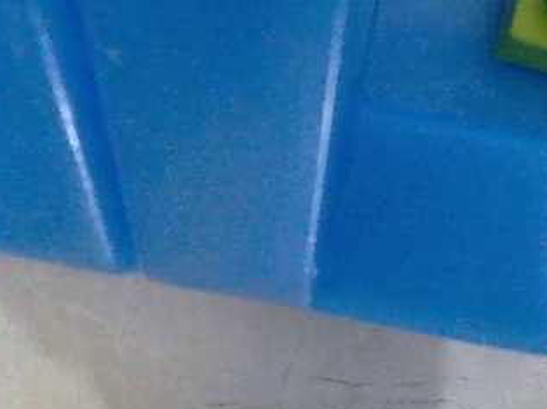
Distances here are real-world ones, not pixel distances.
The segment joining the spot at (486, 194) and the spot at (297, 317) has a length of 0.060 m.
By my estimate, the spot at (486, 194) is 0.045 m from the camera.
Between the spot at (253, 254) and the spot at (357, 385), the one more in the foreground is the spot at (253, 254).
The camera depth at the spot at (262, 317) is 0.102 m.
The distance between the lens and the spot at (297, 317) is 0.101 m.
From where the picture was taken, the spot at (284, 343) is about 0.101 m away.
